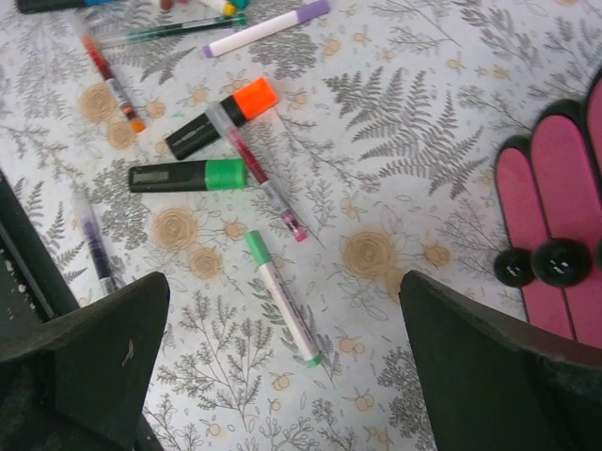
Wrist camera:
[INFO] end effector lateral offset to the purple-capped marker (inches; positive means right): -0.8
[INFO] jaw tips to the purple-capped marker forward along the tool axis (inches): 11.8
